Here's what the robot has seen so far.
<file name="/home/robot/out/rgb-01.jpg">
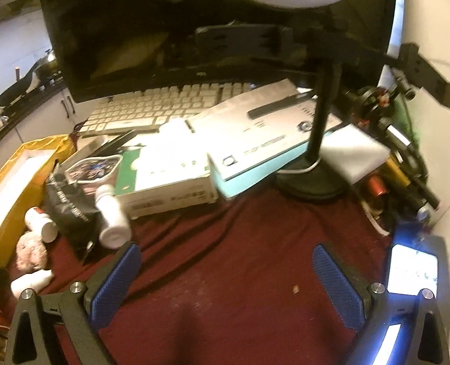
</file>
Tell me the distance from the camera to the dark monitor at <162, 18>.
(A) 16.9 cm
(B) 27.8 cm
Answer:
B
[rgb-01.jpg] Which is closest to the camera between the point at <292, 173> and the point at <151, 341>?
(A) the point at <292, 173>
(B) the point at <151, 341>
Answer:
B
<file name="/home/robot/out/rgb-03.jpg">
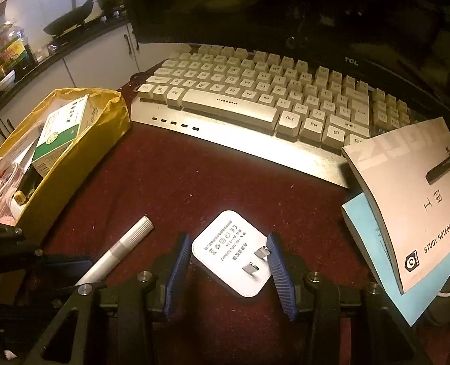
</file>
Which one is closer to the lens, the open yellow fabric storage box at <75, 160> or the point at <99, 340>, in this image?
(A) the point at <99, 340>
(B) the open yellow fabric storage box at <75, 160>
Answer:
A
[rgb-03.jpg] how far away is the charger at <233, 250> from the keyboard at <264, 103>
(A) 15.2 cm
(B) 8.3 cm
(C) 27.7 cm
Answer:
A
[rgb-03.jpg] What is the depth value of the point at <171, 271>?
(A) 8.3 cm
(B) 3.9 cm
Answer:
A
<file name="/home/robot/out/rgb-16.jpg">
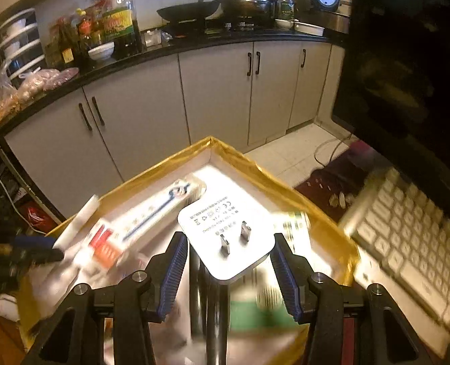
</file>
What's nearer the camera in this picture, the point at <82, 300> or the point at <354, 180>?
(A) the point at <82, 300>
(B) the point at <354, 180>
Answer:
A
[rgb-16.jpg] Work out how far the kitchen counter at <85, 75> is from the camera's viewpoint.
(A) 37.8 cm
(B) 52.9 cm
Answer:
B
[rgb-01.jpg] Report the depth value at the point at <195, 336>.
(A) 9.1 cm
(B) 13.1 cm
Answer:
B
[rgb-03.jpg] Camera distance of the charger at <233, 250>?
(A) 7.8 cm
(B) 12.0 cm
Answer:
B
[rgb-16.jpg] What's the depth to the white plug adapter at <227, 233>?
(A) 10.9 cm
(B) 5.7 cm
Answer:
A
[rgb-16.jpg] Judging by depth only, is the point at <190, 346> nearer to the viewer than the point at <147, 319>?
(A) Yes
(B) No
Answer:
B
